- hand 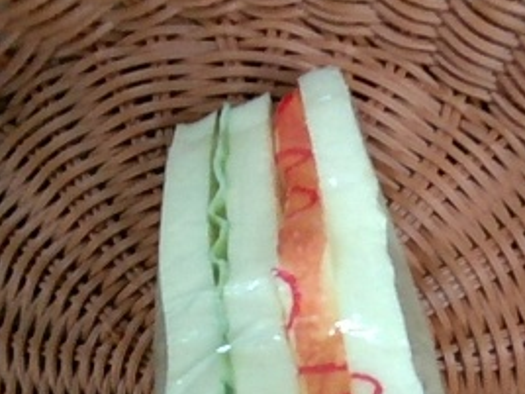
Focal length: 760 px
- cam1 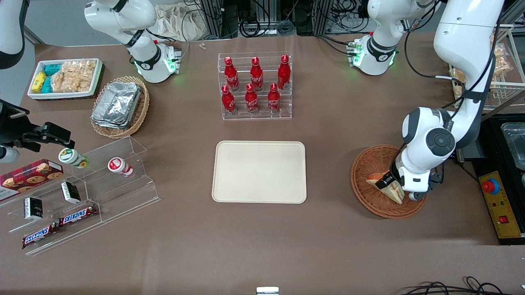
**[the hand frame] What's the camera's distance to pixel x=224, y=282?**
about 14.8cm

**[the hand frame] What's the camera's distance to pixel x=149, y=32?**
about 22.1cm

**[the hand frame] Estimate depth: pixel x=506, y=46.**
about 18.7cm

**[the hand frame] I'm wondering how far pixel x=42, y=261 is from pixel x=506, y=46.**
about 14.3cm

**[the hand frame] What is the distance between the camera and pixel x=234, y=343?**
about 13.9cm

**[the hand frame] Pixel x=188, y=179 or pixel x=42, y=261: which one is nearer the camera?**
pixel x=188, y=179

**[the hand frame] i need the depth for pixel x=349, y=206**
about 15.0cm

